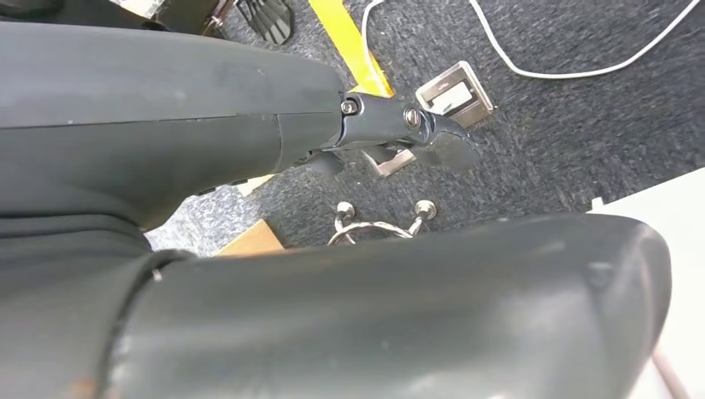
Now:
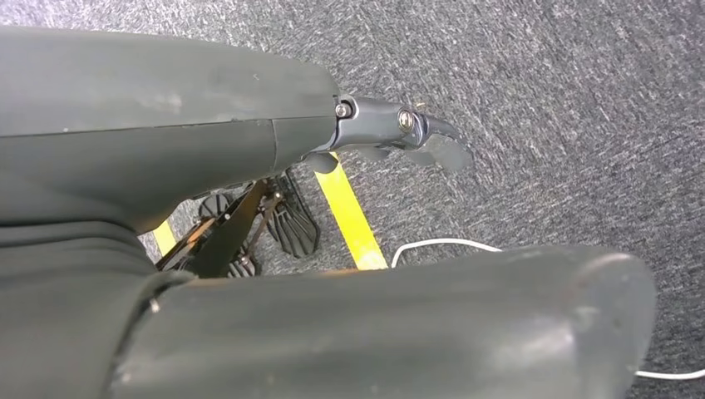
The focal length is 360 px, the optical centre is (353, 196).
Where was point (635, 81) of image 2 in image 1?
out of view
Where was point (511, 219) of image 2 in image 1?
out of view
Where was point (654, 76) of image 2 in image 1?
out of view
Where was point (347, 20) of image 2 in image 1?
out of view
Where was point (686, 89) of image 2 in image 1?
out of view
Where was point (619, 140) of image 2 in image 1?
out of view
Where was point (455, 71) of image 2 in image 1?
out of view
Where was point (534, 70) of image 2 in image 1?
out of view
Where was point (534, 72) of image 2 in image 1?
out of view
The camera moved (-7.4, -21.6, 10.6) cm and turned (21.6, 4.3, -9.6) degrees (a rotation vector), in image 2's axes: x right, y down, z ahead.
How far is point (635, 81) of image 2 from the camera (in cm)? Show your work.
In image 1: out of view, so can't triangulate
Estimated depth ≈ 53.3 cm
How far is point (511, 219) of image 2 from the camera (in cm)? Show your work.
In image 1: out of view, so can't triangulate
Estimated depth ≈ 60.1 cm
